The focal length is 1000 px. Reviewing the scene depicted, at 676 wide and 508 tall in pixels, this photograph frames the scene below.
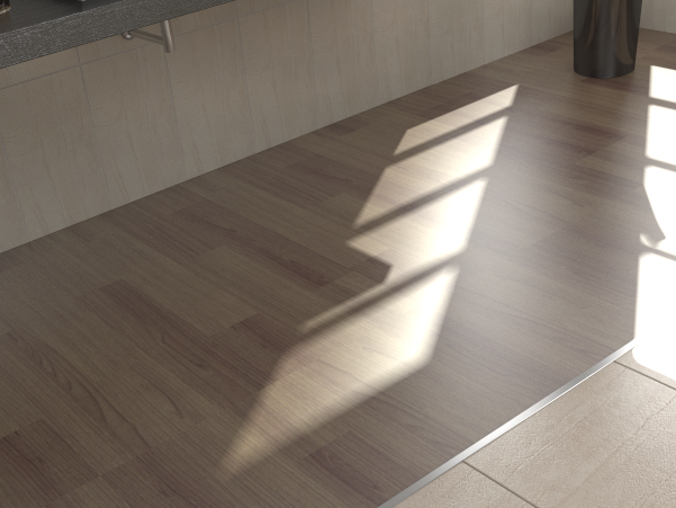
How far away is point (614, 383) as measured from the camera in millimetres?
2264

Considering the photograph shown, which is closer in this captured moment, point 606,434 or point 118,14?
point 606,434

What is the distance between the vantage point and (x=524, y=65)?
13.9 ft

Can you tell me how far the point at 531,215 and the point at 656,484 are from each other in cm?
120

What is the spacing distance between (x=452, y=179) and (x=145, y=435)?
59.0 inches

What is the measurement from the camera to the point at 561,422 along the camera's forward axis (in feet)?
7.07

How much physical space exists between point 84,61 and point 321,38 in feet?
3.13

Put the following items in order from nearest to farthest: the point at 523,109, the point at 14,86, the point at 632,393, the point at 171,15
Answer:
the point at 632,393
the point at 171,15
the point at 14,86
the point at 523,109

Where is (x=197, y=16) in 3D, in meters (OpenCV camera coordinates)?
(-0.47, -0.79, 3.31)

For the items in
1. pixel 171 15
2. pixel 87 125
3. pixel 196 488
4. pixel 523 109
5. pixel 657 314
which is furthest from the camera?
pixel 523 109

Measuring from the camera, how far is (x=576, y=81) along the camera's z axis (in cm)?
402

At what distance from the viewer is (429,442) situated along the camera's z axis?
6.99 ft

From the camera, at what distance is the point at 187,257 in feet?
9.75

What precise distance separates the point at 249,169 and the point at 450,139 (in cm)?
73

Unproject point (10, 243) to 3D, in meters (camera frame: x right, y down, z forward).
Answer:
(-1.04, -0.03, 3.11)

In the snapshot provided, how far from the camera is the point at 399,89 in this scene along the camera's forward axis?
13.2ft

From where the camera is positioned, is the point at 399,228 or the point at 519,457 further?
the point at 399,228

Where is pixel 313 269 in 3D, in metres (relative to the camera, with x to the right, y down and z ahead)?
(-0.07, 0.05, 2.84)

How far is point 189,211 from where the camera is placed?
326 cm

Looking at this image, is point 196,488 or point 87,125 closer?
point 196,488

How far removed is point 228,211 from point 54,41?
3.03 feet

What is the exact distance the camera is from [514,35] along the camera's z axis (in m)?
4.38

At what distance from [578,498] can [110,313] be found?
1367mm
